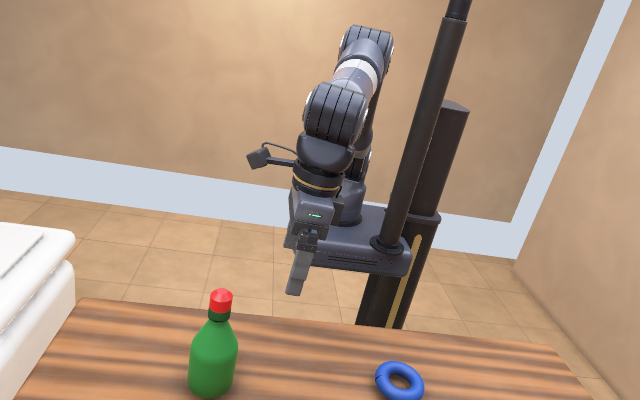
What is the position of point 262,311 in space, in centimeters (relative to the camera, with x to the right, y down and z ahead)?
(-29.0, 56.2, 218.3)

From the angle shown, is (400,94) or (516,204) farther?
(516,204)

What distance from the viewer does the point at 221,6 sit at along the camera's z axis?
10.017 ft

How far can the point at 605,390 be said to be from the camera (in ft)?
7.087

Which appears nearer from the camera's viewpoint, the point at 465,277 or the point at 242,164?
the point at 465,277

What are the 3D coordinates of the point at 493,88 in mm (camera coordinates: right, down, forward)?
(1390, -893, 3470)

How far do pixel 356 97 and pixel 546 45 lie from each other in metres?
3.493

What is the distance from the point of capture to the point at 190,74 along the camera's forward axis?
3.225 meters

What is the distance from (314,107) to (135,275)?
79.98 inches

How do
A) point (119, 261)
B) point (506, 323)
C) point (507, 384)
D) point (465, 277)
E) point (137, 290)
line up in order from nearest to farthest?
point (507, 384)
point (137, 290)
point (119, 261)
point (506, 323)
point (465, 277)

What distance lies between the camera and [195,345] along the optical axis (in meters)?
0.677

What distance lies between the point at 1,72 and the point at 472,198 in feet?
12.581

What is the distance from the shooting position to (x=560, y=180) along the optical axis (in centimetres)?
275.9

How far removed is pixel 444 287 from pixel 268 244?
115.3cm

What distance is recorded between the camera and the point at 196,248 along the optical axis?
2581 millimetres

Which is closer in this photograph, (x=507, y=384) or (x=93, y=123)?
(x=507, y=384)

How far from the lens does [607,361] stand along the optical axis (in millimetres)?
2226

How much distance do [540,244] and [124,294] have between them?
8.275ft

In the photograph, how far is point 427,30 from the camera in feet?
10.635

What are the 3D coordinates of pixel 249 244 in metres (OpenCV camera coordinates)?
(-0.447, 0.282, 2.743)

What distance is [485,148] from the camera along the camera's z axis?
3.681 m

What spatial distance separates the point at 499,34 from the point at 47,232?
10.605ft

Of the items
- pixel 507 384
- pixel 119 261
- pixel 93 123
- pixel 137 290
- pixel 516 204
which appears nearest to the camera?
pixel 507 384
